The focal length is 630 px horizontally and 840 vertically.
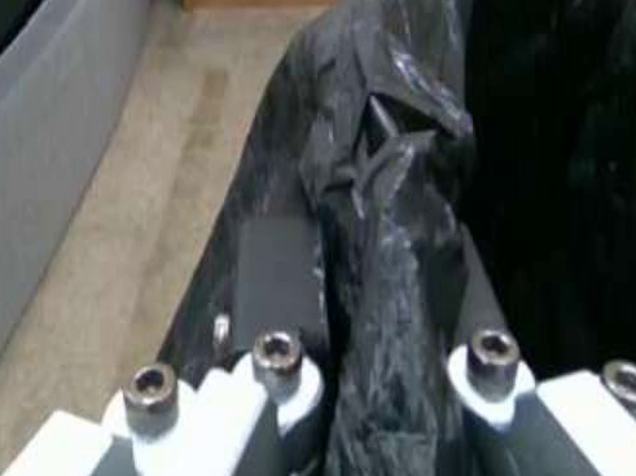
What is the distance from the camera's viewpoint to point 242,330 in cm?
9.8

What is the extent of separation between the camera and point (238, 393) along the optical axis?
85 mm

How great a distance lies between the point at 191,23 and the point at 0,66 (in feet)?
1.79

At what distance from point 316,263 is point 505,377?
0.03 meters

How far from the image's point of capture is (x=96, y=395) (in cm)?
64.9

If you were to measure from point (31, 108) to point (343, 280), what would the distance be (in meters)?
0.71

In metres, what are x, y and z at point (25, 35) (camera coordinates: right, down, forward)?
(-0.356, -0.185, 0.735)

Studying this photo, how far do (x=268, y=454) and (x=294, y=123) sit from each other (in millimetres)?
64

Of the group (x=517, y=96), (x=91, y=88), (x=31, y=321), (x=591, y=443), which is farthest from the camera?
(x=91, y=88)

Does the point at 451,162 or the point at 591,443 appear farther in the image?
the point at 451,162

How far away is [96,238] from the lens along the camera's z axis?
0.81m

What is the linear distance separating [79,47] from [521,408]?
33.71 inches

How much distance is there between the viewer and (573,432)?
0.250ft

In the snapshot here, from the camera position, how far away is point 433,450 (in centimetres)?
8.3

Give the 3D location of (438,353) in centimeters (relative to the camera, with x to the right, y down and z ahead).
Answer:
(1.7, 1.2, 9.1)

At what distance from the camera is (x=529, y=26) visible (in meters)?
0.17

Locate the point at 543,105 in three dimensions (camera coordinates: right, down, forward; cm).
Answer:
(6.3, -2.8, 18.0)

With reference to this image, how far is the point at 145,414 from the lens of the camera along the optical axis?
88 mm

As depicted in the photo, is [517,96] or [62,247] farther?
[62,247]

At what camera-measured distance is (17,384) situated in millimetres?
656

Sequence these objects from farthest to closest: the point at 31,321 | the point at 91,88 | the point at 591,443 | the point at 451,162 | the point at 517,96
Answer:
the point at 91,88 > the point at 31,321 > the point at 517,96 > the point at 451,162 > the point at 591,443

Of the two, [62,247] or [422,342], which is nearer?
[422,342]

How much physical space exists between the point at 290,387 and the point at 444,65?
5.4cm
